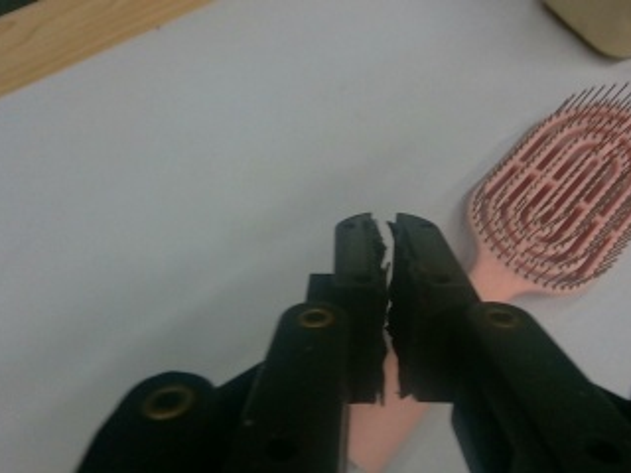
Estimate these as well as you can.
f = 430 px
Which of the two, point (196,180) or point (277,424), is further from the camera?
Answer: Point (196,180).
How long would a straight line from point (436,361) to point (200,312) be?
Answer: Around 155 mm.
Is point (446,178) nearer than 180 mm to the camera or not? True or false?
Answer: False.
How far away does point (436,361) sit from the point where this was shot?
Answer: Around 77 mm.
